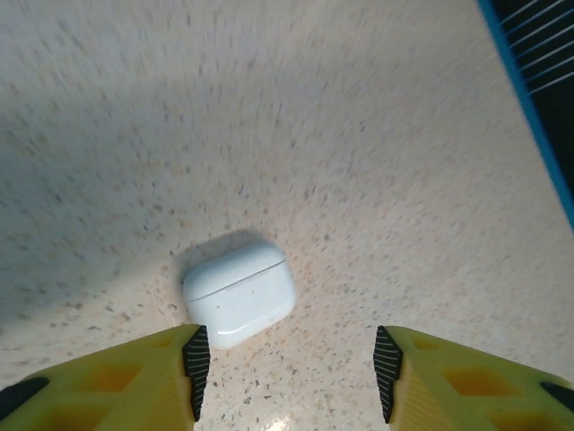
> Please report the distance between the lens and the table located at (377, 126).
29.4 centimeters
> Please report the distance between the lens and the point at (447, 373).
6.5 centimeters
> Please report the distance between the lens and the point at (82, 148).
17.1 centimeters
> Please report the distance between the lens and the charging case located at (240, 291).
17.6 centimeters
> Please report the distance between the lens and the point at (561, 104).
47.7 centimeters
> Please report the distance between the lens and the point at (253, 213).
21.3 centimeters
